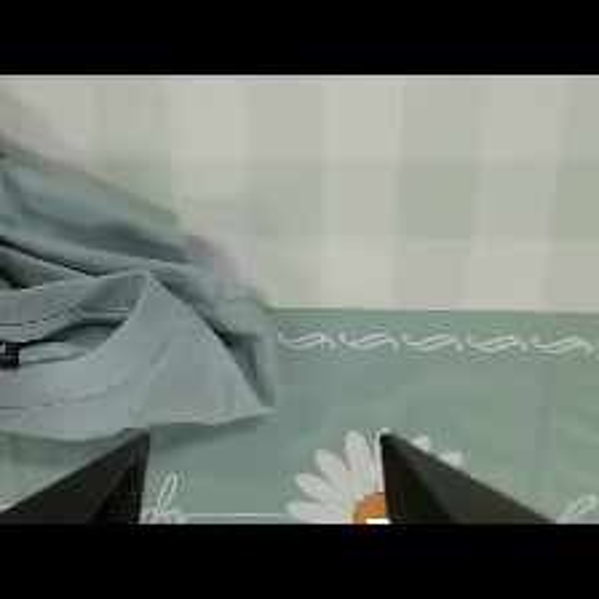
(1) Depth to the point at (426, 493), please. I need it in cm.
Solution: 15.7 cm
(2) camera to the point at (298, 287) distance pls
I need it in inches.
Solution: 13.8 in
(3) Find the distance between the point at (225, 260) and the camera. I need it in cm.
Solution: 34.9 cm
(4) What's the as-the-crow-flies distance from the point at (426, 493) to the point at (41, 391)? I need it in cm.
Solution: 23.7 cm
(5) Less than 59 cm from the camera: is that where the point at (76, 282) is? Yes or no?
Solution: Yes
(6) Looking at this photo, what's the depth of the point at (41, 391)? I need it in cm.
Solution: 33.1 cm
